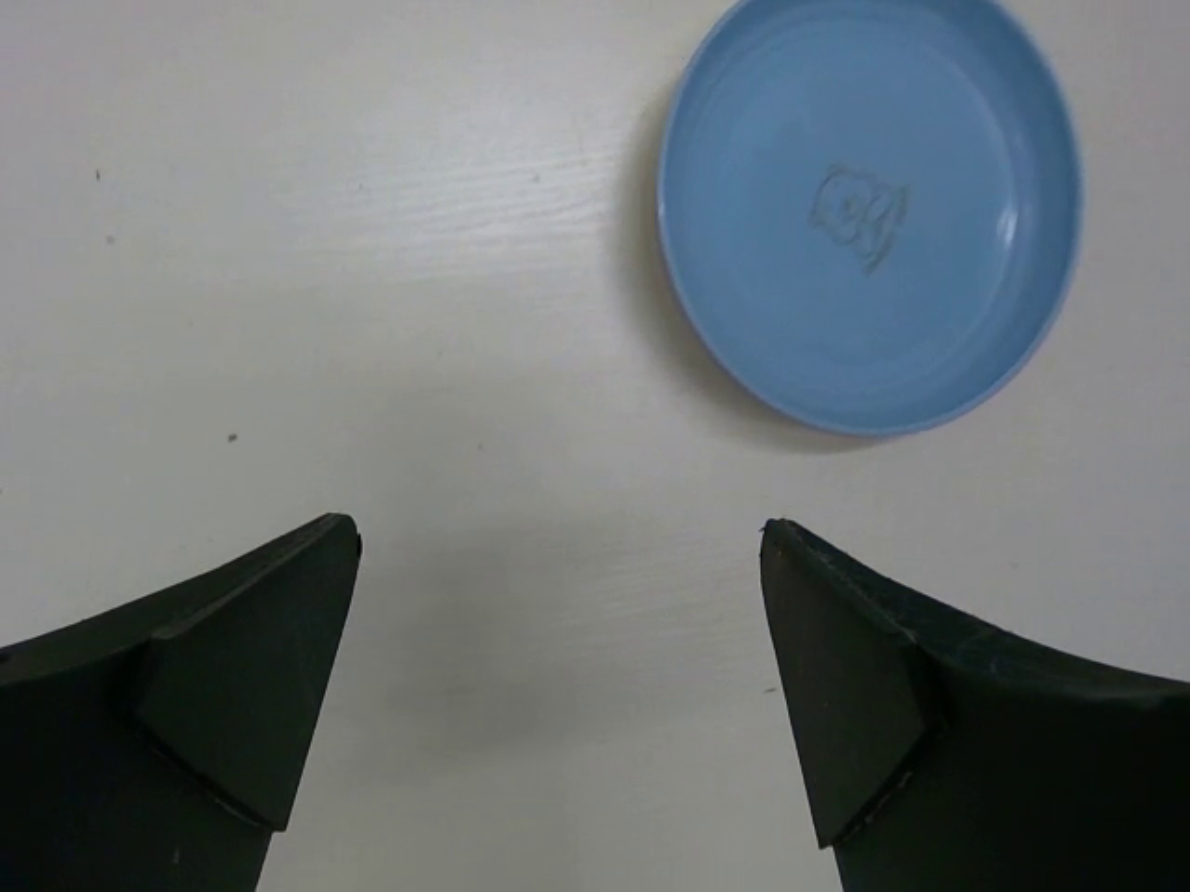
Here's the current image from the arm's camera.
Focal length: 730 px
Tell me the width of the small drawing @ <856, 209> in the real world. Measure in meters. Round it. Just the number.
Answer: 0.04
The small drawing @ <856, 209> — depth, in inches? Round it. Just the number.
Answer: 13
